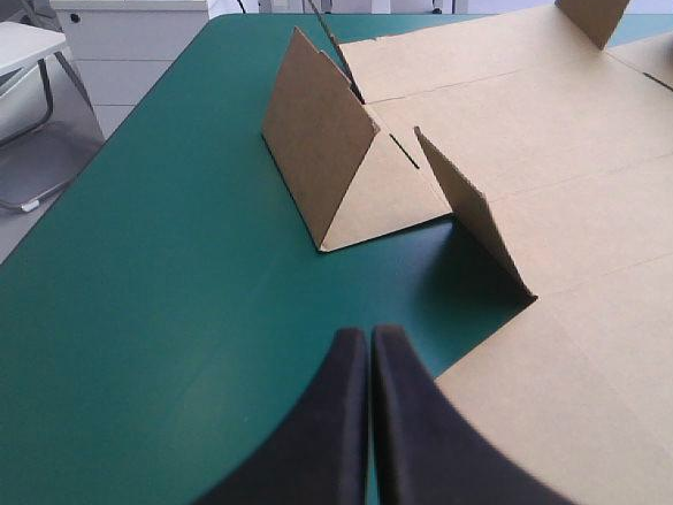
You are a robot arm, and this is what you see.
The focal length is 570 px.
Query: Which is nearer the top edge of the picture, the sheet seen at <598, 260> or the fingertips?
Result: the sheet seen at <598, 260>
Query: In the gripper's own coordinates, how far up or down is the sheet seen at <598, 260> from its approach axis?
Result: down 9.0 centimetres
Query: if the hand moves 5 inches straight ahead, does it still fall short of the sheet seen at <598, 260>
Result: yes
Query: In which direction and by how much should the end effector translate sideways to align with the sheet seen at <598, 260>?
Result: right 15.8 centimetres
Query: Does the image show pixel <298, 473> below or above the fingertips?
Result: below
